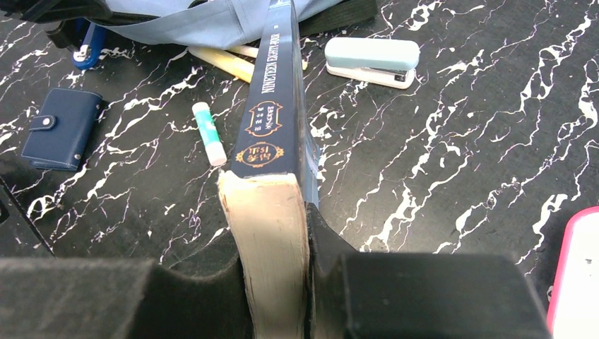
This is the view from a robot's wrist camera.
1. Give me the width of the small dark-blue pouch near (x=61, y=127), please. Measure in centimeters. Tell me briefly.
7.6 cm or so.
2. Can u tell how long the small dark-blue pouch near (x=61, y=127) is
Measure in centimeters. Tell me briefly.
It measures roughly 11.0 cm.
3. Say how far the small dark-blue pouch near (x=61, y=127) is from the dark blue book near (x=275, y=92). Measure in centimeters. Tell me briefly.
That's roughly 41.8 cm.
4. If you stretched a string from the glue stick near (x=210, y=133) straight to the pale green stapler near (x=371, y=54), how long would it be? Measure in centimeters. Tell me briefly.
Somewhere around 20.3 cm.
